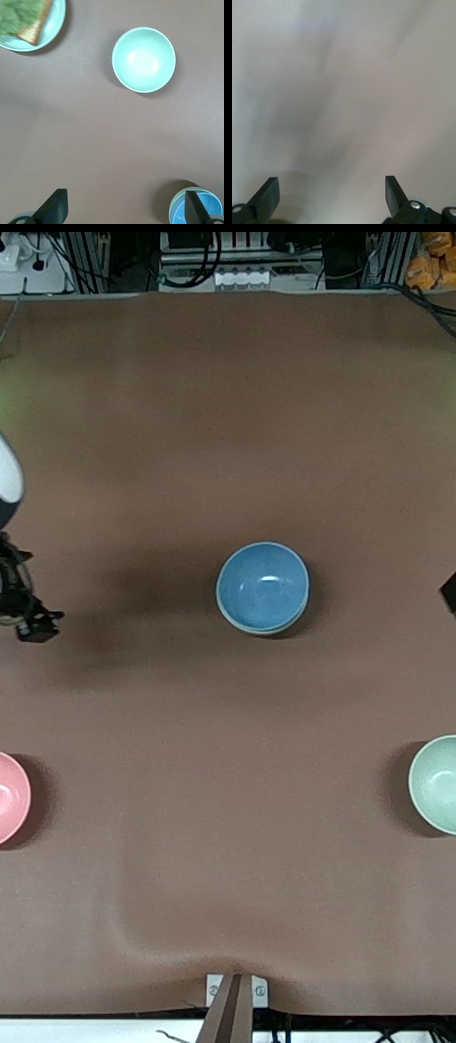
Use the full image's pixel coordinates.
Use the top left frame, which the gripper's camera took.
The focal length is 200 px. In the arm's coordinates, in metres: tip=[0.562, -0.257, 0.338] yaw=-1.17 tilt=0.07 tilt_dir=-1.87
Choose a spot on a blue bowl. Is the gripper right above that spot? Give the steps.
Blue bowl: at (179, 223)
Spot straight below the gripper: (127, 132)
Offset right in the picture ≈ 0.125 m
Offset up in the picture ≈ -0.234 m
Picture right, in the arm's axes = (cos(yaw), sin(yaw)) = (cos(-1.17), sin(-1.17)) = (0.390, -0.921)
Picture up, in the arm's axes = (-sin(yaw), cos(yaw)) = (0.921, 0.390)
Move = offset right × picture right + offset up × picture up = 0.125 × (0.390, -0.921) + (-0.234) × (0.921, 0.390) = (-0.167, -0.206) m
Goal = tip + move = (0.562, -0.257) + (-0.167, -0.206) = (0.395, -0.463) m
Length of the move = √((-0.167)² + (-0.206)²) = 0.265 m
Lined up (within 0.02 m)? 0.265 ≥ 0.02, so no
